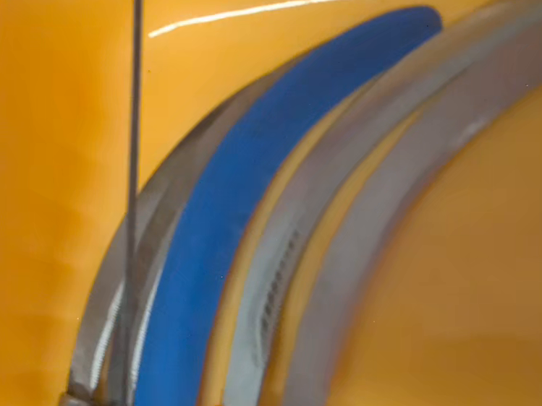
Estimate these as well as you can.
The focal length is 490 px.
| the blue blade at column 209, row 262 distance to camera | 18 cm. |
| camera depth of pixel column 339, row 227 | 18 cm. |
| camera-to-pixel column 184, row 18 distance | 21 cm. |
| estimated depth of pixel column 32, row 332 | 18 cm. |
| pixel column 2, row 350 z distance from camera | 16 cm. |
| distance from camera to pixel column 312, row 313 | 17 cm. |
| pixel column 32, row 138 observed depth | 17 cm. |
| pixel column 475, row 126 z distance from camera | 18 cm. |
